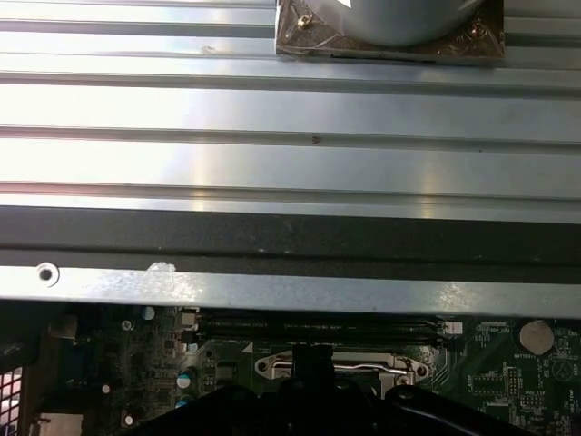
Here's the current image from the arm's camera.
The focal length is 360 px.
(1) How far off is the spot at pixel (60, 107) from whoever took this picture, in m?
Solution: 0.252
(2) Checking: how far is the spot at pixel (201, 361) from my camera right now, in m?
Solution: 0.213
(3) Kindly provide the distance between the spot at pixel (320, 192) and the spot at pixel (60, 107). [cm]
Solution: 19.3
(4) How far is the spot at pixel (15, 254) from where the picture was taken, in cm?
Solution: 7.1
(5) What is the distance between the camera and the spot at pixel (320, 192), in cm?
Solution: 25.1
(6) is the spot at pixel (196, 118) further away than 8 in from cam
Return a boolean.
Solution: True
